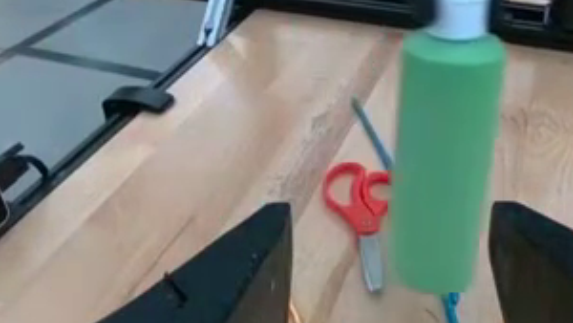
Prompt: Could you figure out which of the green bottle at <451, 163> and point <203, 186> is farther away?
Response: point <203, 186>

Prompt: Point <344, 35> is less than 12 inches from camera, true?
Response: no

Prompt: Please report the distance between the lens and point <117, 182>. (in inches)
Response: 18.9 inches

